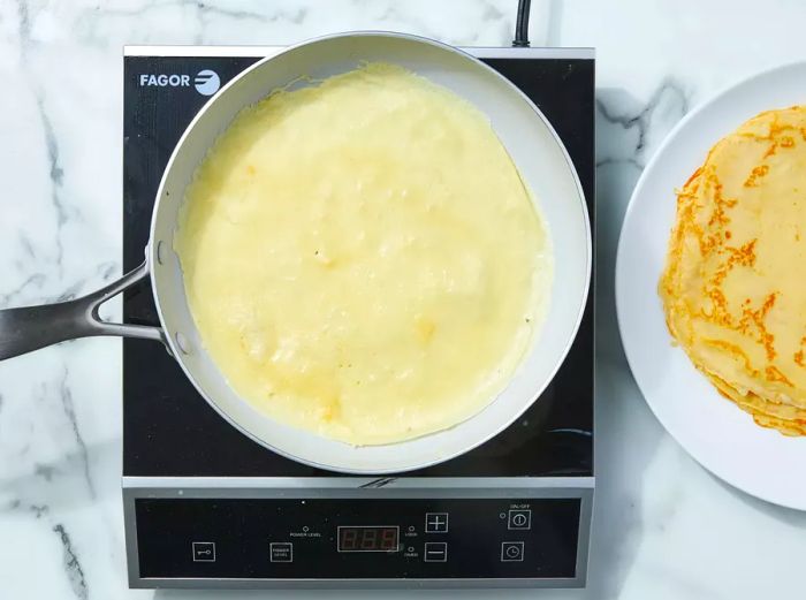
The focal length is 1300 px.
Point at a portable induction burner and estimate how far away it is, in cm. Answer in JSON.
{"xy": [312, 508], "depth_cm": 83.8}
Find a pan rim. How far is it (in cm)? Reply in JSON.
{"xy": [472, 441], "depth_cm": 78.4}
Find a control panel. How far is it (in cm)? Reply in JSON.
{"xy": [356, 539], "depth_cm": 84.1}
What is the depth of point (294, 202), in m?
0.79
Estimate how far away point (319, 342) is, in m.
0.79
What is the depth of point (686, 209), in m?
0.83
